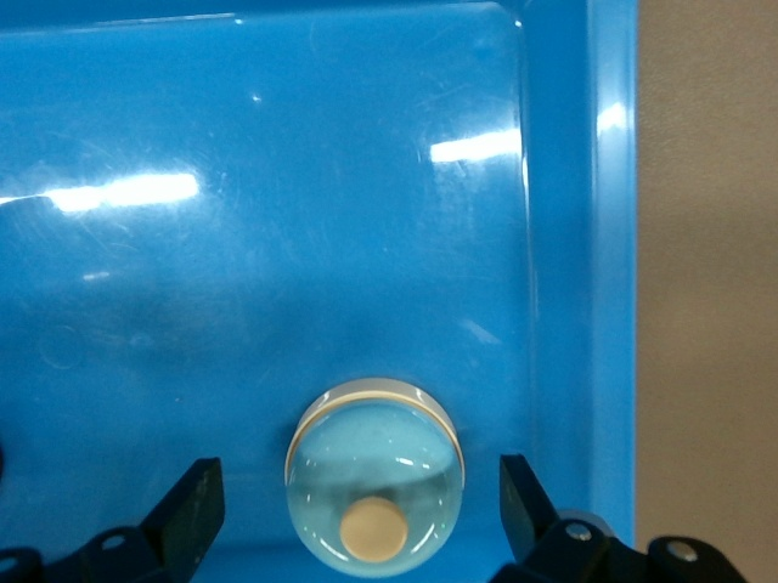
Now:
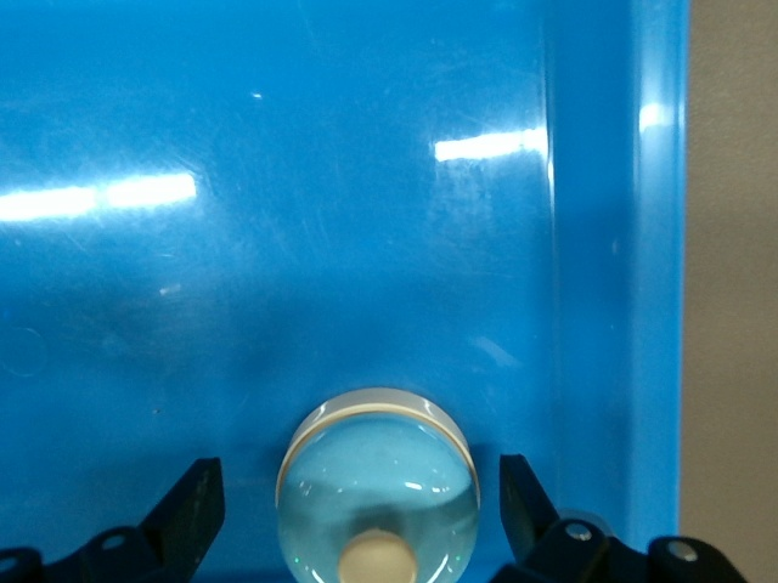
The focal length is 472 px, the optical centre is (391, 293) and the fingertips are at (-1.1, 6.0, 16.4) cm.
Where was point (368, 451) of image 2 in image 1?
[366, 432]
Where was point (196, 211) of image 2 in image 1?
[214, 223]
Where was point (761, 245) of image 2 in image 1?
[712, 251]
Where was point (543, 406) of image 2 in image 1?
[522, 393]
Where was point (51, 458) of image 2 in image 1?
[85, 441]
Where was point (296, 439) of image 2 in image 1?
[302, 422]
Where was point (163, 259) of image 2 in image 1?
[185, 265]
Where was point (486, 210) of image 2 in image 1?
[469, 221]
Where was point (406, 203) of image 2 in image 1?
[399, 215]
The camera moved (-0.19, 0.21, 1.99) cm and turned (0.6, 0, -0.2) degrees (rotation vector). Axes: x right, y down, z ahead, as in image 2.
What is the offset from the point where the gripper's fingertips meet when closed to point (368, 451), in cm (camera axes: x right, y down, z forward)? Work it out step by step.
Match in image 1: (366, 432)
Lens distortion: small
Without the rotation = (366, 432) rotated by (-0.6, 0, 0.2) degrees = (365, 437)
Parallax in y = 437 − 451 = -14 px
Pixels from centre = 437 − 293 = 144 px
Depth = (focal length × move down − pixels from centre × move ahead) ÷ parallax = (472 × 0.21 − 144 × 1.99) ÷ (-14) = (99.12 − 286.56) ÷ (-14) = -187.44 ÷ (-14) = 13.4 cm
Right of the camera = (x − centre x) × depth ÷ focal length = (368 − 391) × 13.4 ÷ 472 = -0.7 cm
Down from the camera = (y − centre y) × depth ÷ focal length = (451 − 293) × 13.4 ÷ 472 = 4.5 cm
Offset = (right, down, depth) − fingertips = (-0.7, 4.5, 13.4) − (-1.1, 6.0, 16.4) = (0.4, -1.5, -3.0) cm
Between the fingers? maybe
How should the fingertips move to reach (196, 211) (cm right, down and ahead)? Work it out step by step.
Match in image 1: (214, 223)
Lens distortion: small
Without the rotation = (214, 223) rotated by (-0.6, 0, 0.2) degrees = (215, 227)
Parallax in x = 215 − 196 = 19 px
Pixels from centre = 215 − 391 = -176 px
Depth = (focal length × move right − pixels from centre × move ahead) ÷ parallax = (472 × (-0.19) − (-176) × 1.99) ÷ 19 = (-89.68 − (-350.24)) ÷ 19 = 260.56 ÷ 19 = 13.7 cm
Right of the camera = (x − centre x) × depth ÷ focal length = (196 − 391) × 13.7 ÷ 472 = -5.7 cm
Down from the camera = (y − centre y) × depth ÷ focal length = (211 − 293) × 13.7 ÷ 472 = -2.4 cm
Offset = (right, down, depth) − fingertips = (-5.7, -2.4, 13.7) − (-1.1, 6.0, 16.4) = (-4.6, -8.4, -2.7) cm
Between the fingers? no
